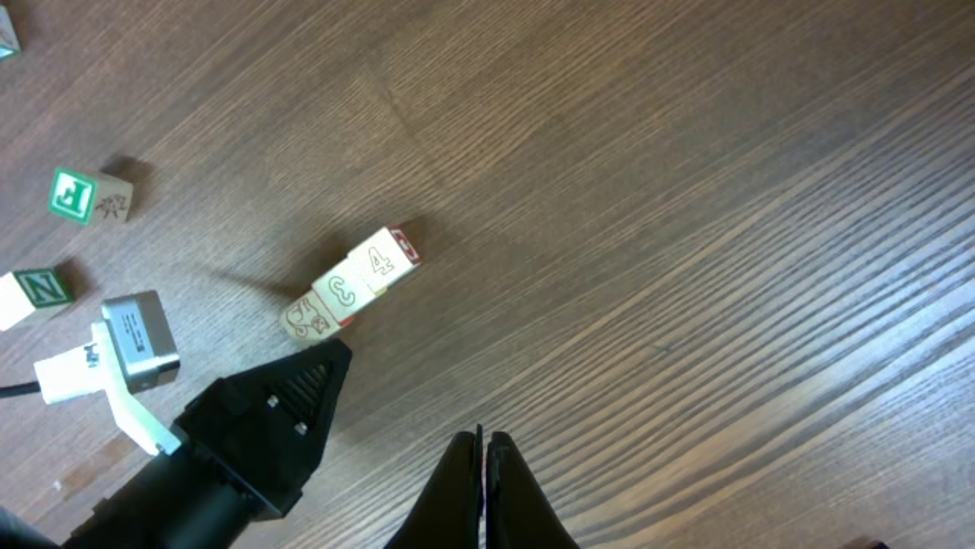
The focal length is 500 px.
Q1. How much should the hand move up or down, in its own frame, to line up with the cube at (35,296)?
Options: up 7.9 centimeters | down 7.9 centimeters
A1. down 7.9 centimeters

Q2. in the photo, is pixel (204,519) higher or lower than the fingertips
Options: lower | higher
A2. lower

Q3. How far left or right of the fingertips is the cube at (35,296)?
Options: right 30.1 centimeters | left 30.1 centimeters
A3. left 30.1 centimeters

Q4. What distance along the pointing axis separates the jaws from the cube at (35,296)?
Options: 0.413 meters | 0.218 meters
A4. 0.218 meters

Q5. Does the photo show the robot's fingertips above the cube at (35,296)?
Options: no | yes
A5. no

